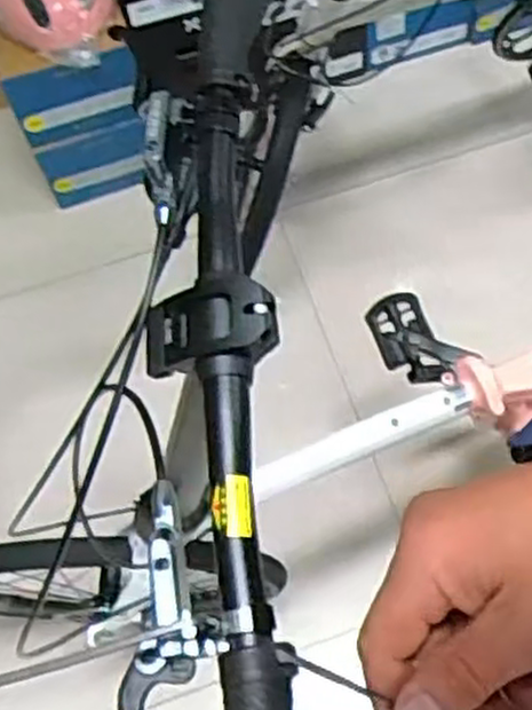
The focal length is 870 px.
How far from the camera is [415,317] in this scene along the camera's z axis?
1.096m

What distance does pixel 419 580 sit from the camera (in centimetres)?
34.9

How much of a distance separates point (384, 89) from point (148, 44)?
0.463 metres

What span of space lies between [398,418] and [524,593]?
0.568 meters

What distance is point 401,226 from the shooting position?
63.32 inches

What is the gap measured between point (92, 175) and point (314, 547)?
78.6cm

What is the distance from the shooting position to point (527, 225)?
1568 mm

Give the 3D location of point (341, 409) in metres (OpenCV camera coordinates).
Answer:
(0.130, 0.091, 1.490)

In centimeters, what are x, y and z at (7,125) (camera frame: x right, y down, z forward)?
(-54.5, -48.5, 182.2)

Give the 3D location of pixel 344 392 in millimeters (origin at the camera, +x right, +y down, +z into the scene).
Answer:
(136, 62, 1490)

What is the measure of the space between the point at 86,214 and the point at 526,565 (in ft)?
4.810

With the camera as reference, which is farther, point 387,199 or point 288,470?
point 387,199

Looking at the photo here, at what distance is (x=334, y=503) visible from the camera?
1.372 meters

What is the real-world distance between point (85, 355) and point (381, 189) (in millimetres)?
636

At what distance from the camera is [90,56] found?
137.6cm

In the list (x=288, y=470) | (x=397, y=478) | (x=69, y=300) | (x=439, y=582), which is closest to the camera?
(x=439, y=582)

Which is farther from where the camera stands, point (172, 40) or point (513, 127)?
point (513, 127)

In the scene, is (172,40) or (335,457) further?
(172,40)

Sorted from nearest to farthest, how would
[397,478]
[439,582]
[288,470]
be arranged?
[439,582], [288,470], [397,478]

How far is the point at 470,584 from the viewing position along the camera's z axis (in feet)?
1.129

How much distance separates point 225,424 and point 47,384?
112.4 centimetres

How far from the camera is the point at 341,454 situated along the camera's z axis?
0.909m

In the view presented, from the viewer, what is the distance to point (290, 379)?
148.3 cm
